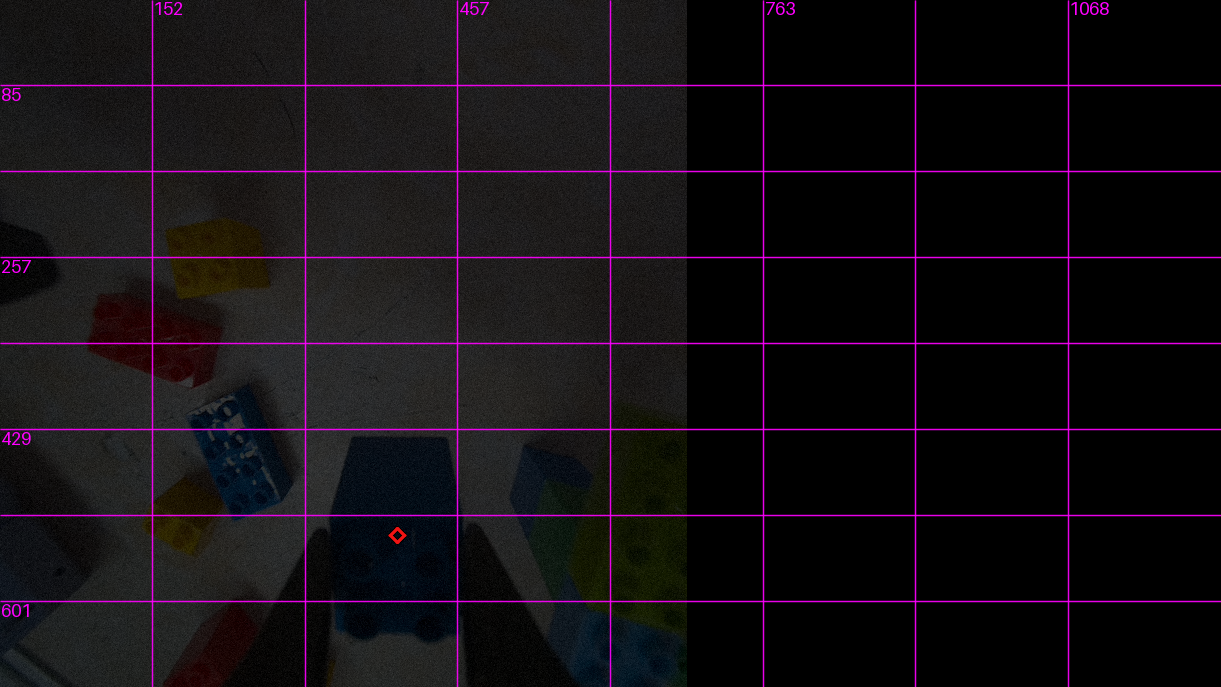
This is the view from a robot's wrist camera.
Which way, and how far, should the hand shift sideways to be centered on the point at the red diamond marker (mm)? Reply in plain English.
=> The sideways correction needed to align the end effector with the point at the red diamond marker is 2 mm to the right.
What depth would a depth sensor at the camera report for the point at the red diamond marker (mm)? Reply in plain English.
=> From the viewpoint of this photo, the point at the red diamond marker is 90 mm away.
